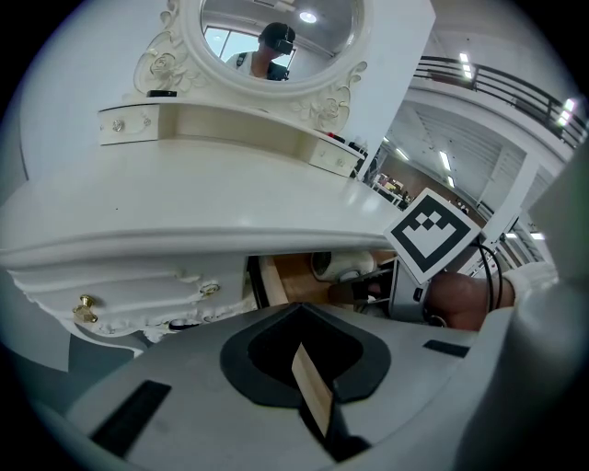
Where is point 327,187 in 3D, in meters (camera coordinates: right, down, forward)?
(0.058, -0.092, 0.254)

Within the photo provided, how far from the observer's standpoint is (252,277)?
0.17 metres

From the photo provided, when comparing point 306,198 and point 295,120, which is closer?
point 306,198

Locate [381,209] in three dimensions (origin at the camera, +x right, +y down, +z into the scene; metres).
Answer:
(0.200, -0.062, 0.297)

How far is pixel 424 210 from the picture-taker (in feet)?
0.32

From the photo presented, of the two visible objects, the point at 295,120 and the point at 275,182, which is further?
the point at 295,120

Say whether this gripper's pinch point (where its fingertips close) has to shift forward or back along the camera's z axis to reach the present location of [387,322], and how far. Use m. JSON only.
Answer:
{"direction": "back", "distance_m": 0.042}

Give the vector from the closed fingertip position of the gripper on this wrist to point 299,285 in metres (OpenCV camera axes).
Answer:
(-0.003, 0.031, 0.118)

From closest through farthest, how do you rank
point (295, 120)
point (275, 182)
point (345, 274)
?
point (275, 182)
point (345, 274)
point (295, 120)

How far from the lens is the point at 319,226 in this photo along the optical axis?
0.13 meters

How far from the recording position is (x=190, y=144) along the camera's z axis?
0.686 feet

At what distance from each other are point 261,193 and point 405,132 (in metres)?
4.71

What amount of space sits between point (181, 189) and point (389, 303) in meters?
0.21

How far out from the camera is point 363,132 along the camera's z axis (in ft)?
1.54

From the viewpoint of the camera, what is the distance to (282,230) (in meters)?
0.11

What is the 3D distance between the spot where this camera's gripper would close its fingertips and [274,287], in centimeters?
3.8

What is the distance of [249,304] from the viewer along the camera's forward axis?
0.19m

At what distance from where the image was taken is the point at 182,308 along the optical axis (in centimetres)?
14.2

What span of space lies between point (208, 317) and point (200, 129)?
0.44 metres

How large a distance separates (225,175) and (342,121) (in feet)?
1.54

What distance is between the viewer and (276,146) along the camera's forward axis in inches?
15.41

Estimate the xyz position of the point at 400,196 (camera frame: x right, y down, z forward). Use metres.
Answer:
(3.606, -1.363, 4.097)

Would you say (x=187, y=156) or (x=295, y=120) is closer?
(x=187, y=156)

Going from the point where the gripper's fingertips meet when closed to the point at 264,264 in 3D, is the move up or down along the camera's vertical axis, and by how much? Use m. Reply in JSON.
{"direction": "up", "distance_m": 0.022}

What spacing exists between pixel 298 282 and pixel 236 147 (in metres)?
0.32

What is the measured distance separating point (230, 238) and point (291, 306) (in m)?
0.07

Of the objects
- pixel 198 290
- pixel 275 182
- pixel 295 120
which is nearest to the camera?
pixel 198 290
